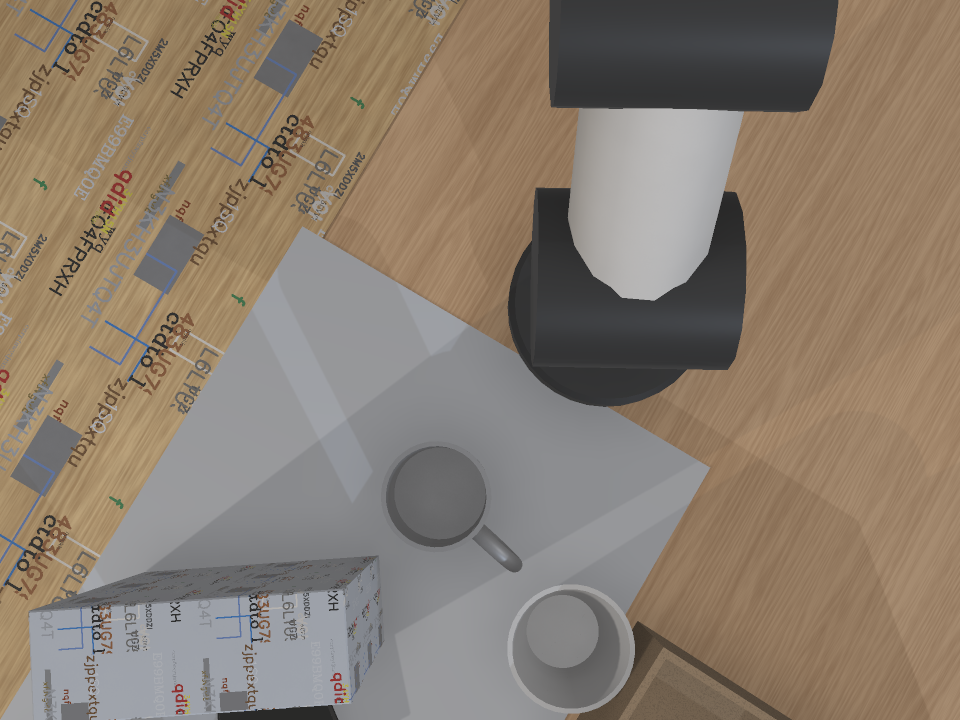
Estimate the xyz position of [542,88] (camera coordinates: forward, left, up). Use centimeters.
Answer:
(87.9, -4.3, 18.6)

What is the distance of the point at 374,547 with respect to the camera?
33.61 inches

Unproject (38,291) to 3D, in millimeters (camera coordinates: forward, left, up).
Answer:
(1677, 578, 90)

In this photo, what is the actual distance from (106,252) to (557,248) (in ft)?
3.762

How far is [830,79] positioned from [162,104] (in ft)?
3.482

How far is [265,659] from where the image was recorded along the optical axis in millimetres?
630

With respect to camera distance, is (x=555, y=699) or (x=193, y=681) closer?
(x=193, y=681)

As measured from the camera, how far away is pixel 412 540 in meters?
0.778

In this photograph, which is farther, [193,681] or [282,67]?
[282,67]

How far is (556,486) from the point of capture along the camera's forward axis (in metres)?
0.857

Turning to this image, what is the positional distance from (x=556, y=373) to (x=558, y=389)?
1.1 cm

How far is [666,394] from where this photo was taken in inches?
33.96

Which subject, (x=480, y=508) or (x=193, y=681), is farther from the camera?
(x=480, y=508)

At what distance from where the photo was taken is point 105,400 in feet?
5.466

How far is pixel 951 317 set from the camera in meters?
0.867

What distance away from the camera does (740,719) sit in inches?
33.15

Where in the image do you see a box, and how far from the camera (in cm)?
(208, 641), 63.1 cm
